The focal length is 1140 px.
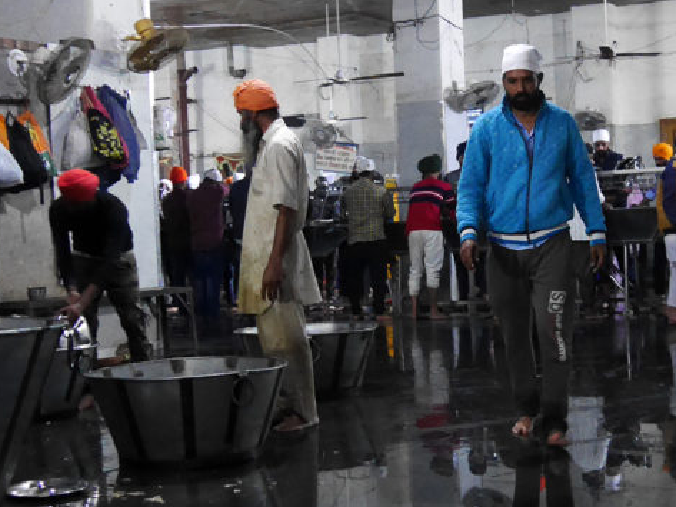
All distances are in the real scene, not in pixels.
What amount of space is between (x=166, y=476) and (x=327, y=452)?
78 centimetres

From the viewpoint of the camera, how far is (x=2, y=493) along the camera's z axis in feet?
14.6

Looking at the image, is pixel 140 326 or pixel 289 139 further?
pixel 140 326

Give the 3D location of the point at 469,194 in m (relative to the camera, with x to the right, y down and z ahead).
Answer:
(0.60, -0.27, 5.22)

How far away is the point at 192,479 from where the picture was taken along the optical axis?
5.01 metres

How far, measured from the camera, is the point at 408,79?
17.3m

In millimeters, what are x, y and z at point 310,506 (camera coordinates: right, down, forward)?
(-101, 963, 4369)

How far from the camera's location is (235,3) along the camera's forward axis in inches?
839

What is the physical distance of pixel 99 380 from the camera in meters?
5.20

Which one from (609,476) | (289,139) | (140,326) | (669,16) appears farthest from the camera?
(669,16)

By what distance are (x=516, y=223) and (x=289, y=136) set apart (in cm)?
124

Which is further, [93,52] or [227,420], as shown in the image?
[93,52]

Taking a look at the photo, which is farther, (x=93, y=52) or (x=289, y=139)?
(x=93, y=52)

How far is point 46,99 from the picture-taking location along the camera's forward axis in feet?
30.9

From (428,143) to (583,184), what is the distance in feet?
40.2

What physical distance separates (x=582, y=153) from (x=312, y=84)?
21.2m

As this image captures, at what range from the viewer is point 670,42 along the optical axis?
22277 mm

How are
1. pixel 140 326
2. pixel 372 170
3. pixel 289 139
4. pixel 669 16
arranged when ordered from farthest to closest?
1. pixel 669 16
2. pixel 372 170
3. pixel 140 326
4. pixel 289 139

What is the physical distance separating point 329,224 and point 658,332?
4.68 meters

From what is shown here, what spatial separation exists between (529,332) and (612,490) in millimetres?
1190

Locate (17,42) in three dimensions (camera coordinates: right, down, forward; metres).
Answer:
(-2.56, -1.70, 9.53)

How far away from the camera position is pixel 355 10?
74.4 ft

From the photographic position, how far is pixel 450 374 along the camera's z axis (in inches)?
311
